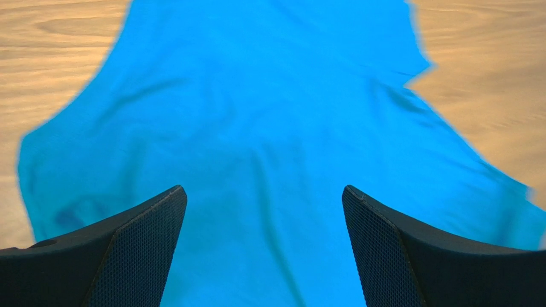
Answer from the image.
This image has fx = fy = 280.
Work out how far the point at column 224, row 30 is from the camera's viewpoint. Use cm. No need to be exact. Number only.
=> 28
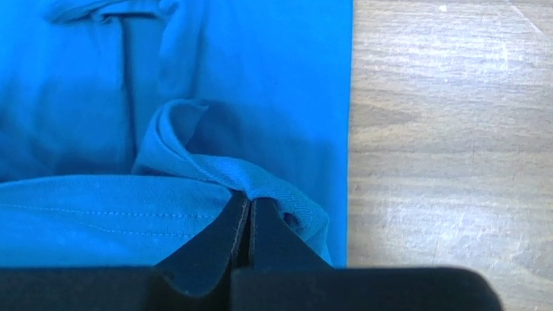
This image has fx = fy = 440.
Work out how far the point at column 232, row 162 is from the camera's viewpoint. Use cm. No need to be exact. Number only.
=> 16
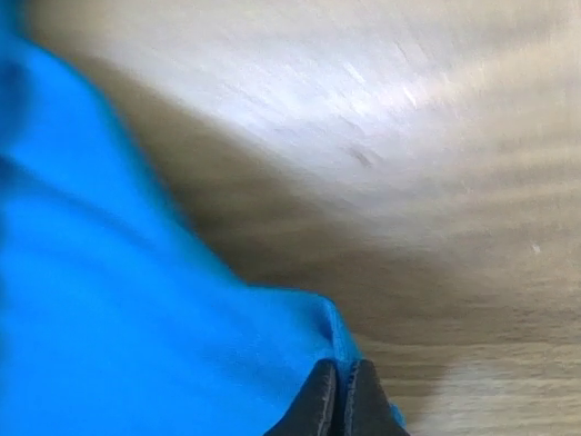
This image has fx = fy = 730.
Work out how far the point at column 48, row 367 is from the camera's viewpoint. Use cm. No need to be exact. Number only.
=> 24
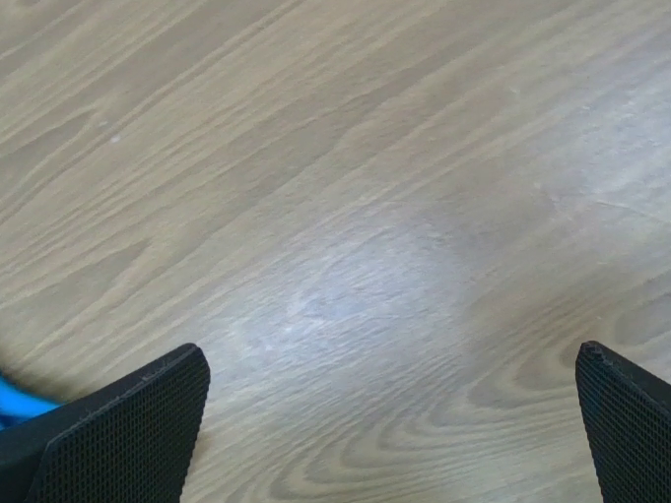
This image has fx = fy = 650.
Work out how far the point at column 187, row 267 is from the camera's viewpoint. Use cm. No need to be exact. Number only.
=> 32
